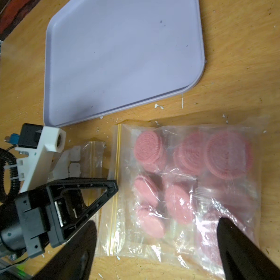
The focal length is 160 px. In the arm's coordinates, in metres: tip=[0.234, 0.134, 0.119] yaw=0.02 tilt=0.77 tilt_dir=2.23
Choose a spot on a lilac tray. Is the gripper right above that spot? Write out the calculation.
Lilac tray: at (121, 60)
Going straight down, the gripper lands at: (190, 202)
Gap right in the image ≈ -0.127 m
Gap up in the image ≈ 0.200 m
Image right, in the arm's axes = (cos(yaw), sin(yaw)) = (cos(0.02), sin(0.02)) = (1.000, 0.020)
Image up, in the arm's axes = (-sin(yaw), cos(yaw)) = (-0.020, 1.000)
Move = gap right × image right + gap up × image up = -0.127 × (1.000, 0.020) + 0.200 × (-0.020, 1.000) = (-0.131, 0.197) m
Target = tip + move = (0.234, 0.134) + (-0.131, 0.197) = (0.103, 0.331) m
Distance to move = √((-0.131)² + 0.197²) = 0.237 m
Lined up (within 0.02 m)? 0.237 ≥ 0.02, so no
